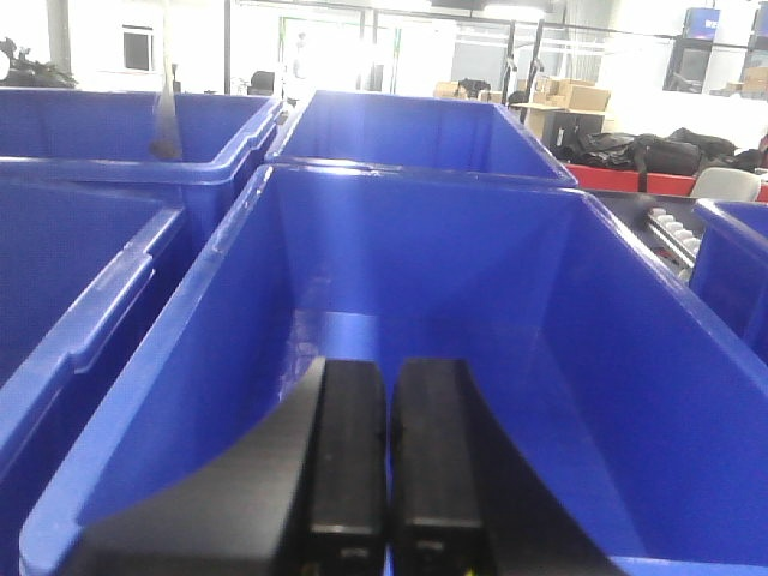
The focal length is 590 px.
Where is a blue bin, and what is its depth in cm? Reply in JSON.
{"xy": [361, 131], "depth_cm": 106.7}
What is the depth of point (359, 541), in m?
0.076
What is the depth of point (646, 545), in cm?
42.2
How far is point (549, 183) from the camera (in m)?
0.646
